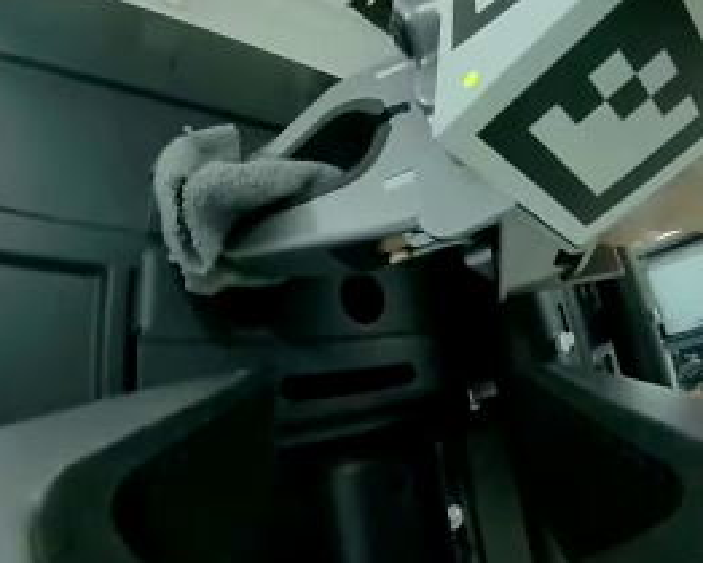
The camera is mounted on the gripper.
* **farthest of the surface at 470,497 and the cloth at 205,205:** The surface at 470,497
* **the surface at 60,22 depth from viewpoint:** 0.252 m
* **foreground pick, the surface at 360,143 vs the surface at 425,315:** The surface at 360,143
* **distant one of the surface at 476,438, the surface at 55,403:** The surface at 476,438
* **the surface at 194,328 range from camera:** 0.183 m
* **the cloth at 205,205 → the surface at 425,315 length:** 0.162 m
